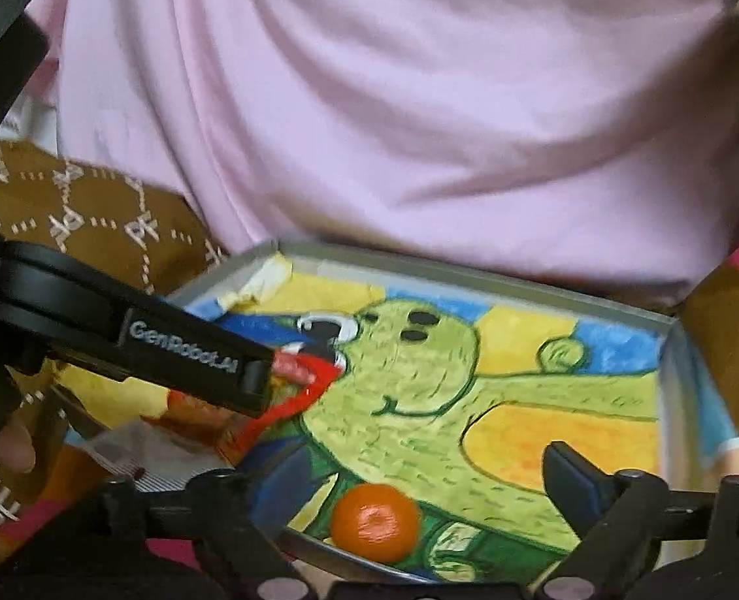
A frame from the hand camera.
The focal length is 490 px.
Between point (733,329) and point (463,45), the one closer to the camera is point (733,329).
The camera is separated from point (641,326) by 321 millimeters.
The estimated depth of point (207,164) from the camera is 418 millimeters.
